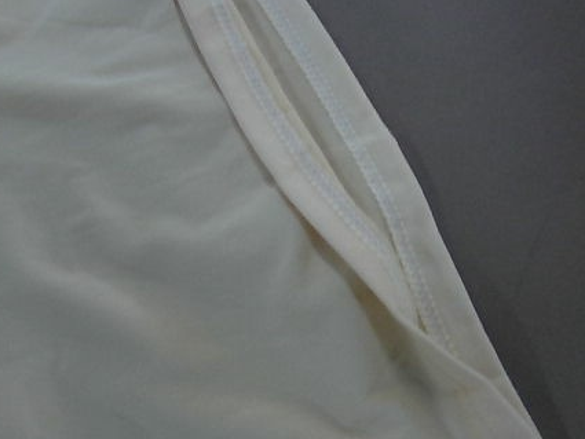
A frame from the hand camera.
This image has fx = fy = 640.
depth to the doubled stitched hem seen at (325, 198) ... 26.8 cm
estimated depth of the spot at pixel (22, 156) ... 28.7 cm
the doubled stitched hem seen at (325, 198) distance from the spot at pixel (83, 358) ... 11.9 cm
the spot at pixel (364, 343) z distance from camera ... 25.7 cm
the spot at pixel (174, 264) camera range ... 27.1 cm
